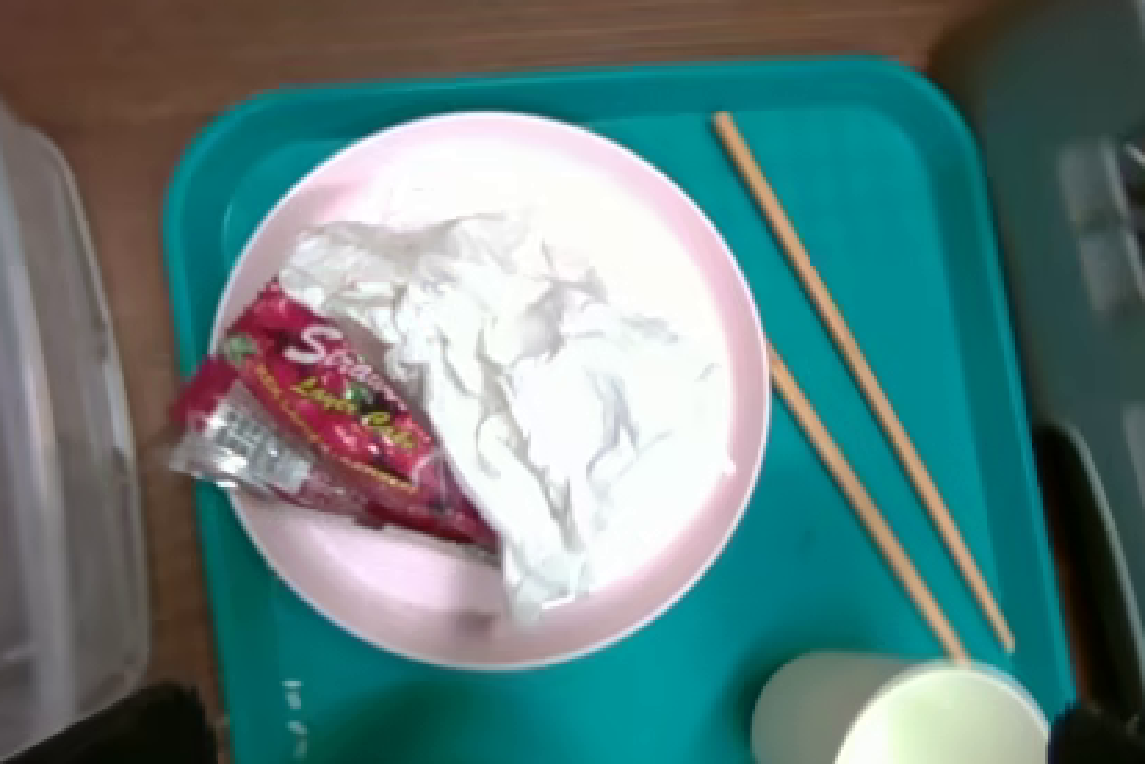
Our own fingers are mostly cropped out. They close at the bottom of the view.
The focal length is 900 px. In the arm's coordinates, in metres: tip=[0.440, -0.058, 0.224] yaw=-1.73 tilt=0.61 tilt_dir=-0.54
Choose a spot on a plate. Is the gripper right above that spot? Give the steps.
Plate: pixel (396, 588)
Spot straight below the gripper: (470, 575)
Offset right in the image ≈ -0.024 m
Offset up in the image ≈ -0.005 m
Image right, in the arm's axes = (cos(yaw), sin(yaw)) = (cos(-1.73), sin(-1.73)) = (-0.159, -0.987)
Image up, in the arm's axes = (-sin(yaw), cos(yaw)) = (0.987, -0.159)
Move = offset right × image right + offset up × image up = -0.024 × (-0.159, -0.987) + (-0.005) × (0.987, -0.159) = (-0.001, 0.024) m
Goal = tip + move = (0.440, -0.058) + (-0.001, 0.024) = (0.439, -0.034) m
Distance to move = √((-0.001)² + 0.024²) = 0.024 m
Lined up (within 0.02 m)? 0.024 ≥ 0.02, so no
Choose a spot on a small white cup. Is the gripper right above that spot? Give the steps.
Small white cup: pixel (900, 746)
Spot straight below the gripper: (470, 575)
Offset right in the image ≈ 0.121 m
Offset up in the image ≈ -0.045 m
Image right, in the arm's axes = (cos(yaw), sin(yaw)) = (cos(-1.73), sin(-1.73)) = (-0.159, -0.987)
Image up, in the arm's axes = (-sin(yaw), cos(yaw)) = (0.987, -0.159)
Move = offset right × image right + offset up × image up = 0.121 × (-0.159, -0.987) + (-0.045) × (0.987, -0.159) = (-0.064, -0.112) m
Goal = tip + move = (0.440, -0.058) + (-0.064, -0.112) = (0.376, -0.170) m
Distance to move = √((-0.064)² + (-0.112)²) = 0.129 m
Lined up (within 0.02 m)? 0.129 ≥ 0.02, so no
